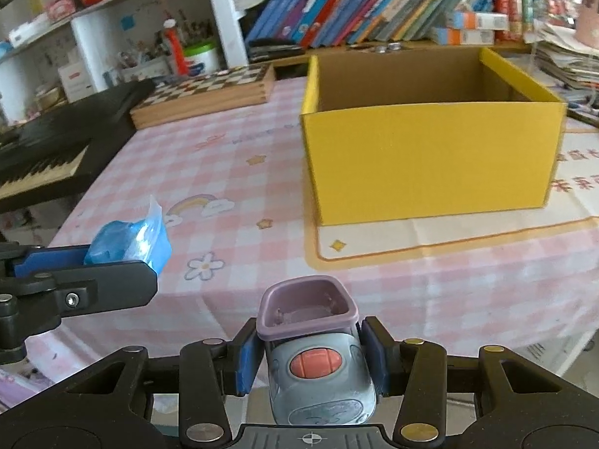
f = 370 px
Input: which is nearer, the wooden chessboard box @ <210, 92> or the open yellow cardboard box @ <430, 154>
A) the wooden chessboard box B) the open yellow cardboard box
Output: B)
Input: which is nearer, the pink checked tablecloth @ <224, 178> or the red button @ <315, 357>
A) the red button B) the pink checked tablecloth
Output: A)
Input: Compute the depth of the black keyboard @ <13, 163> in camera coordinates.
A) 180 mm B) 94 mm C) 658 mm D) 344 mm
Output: C)
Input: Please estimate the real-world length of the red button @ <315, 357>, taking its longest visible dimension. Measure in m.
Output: 0.016 m
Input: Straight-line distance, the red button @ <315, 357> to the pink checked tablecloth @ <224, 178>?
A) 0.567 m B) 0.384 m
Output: B)
